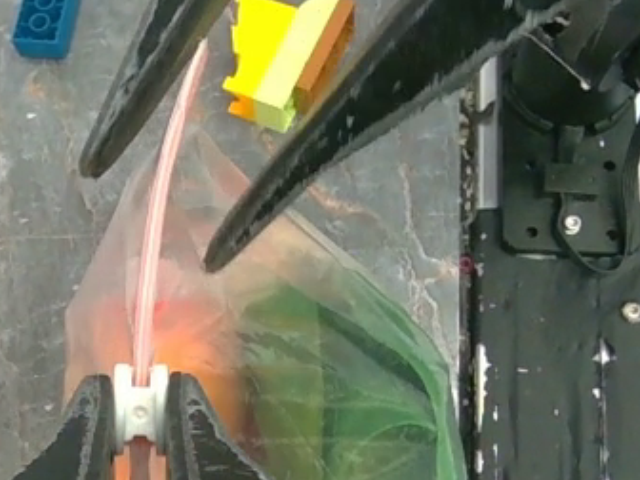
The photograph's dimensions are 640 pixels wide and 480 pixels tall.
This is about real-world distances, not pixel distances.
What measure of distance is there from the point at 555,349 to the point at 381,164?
5.43 inches

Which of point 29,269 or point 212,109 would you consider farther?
point 212,109

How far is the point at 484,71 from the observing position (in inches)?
20.26

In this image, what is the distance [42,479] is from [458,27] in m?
0.093

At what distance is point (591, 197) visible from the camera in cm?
47.5

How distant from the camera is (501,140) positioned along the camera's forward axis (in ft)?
1.616

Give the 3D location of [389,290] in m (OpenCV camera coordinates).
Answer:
(0.036, 0.028, 0.470)

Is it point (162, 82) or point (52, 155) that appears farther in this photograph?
point (52, 155)

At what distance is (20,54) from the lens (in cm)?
52.0

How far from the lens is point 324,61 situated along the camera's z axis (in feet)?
1.602

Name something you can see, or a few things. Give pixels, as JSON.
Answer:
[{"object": "pink zipper", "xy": [147, 307]}]

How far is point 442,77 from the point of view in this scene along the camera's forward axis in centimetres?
14.1

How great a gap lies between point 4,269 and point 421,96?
0.392m

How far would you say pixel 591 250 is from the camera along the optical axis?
469mm

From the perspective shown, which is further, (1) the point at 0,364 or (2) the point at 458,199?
(2) the point at 458,199

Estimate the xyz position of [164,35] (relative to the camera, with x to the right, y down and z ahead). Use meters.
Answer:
(-0.027, -0.036, 0.143)

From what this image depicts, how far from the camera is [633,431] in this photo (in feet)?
1.449

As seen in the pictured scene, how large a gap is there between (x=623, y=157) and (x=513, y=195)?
61 millimetres
